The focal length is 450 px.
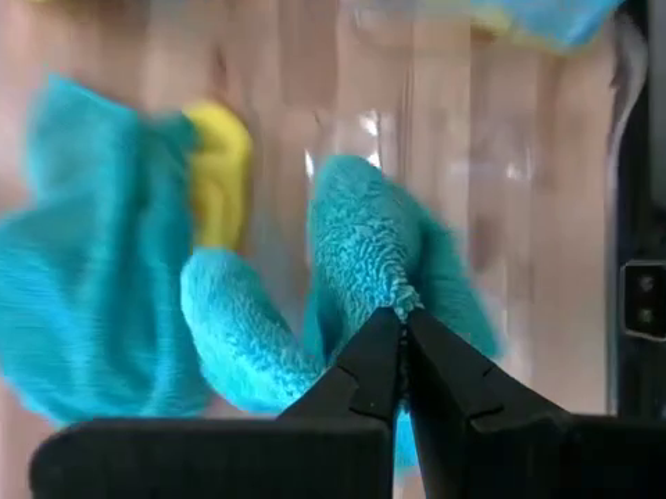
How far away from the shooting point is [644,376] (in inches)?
10.17

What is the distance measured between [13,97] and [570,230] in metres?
0.376

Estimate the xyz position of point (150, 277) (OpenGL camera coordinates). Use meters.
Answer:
(-0.092, -0.014, -0.234)

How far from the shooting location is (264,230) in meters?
0.292

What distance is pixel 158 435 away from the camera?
3.6 cm

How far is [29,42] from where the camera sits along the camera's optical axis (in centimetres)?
31.5

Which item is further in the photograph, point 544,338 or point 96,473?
point 544,338

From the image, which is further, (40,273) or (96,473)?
(40,273)

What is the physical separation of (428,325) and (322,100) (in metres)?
0.230

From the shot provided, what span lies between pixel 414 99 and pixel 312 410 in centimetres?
25.8

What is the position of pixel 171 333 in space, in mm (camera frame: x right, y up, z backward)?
(-84, -44, -239)

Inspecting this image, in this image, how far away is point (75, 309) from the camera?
0.750ft

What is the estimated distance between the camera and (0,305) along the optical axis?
0.789 ft

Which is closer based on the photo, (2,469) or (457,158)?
(457,158)

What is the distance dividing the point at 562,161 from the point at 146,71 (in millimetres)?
276

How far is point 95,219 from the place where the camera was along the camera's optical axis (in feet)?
0.738

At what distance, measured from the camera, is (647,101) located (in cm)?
26.5
